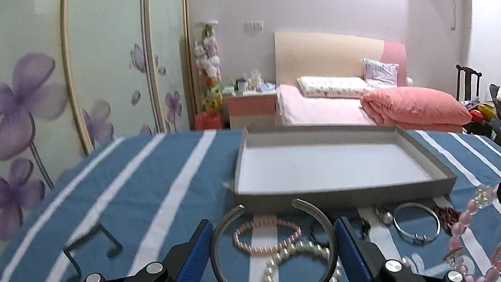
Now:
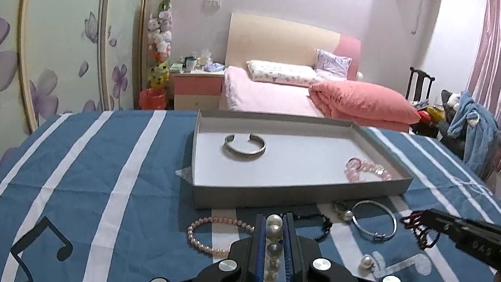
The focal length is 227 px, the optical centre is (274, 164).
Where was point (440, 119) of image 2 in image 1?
[492, 116]
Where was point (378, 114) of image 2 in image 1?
[430, 118]
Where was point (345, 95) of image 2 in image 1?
[395, 102]
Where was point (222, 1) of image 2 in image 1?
[264, 22]
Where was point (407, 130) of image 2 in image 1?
[460, 131]
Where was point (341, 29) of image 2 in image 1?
[383, 35]
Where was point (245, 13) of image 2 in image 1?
[287, 31]
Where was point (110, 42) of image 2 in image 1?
[159, 71]
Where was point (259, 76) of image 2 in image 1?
[310, 92]
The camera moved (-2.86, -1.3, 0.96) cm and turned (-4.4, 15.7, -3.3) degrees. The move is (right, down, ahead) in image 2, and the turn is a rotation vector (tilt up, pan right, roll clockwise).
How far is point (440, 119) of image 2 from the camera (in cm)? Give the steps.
Match in image 1: (492, 116)
Lens distortion: too large to triangulate
Depth ≈ 185.5 cm
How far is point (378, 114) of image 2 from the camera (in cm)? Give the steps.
Match in image 1: (430, 118)
Lens distortion: too large to triangulate
Depth ≈ 130.3 cm
